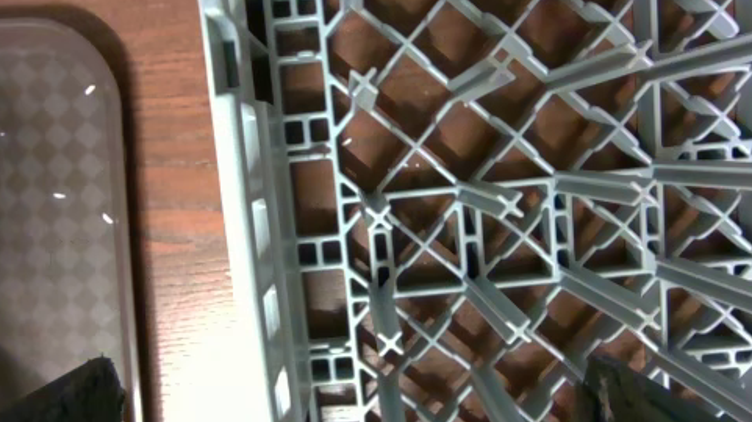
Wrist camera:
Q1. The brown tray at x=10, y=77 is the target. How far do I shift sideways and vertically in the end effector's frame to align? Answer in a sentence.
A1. Move 7.5 inches left and 0.9 inches up.

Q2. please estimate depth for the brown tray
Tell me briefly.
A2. 11.3 inches.

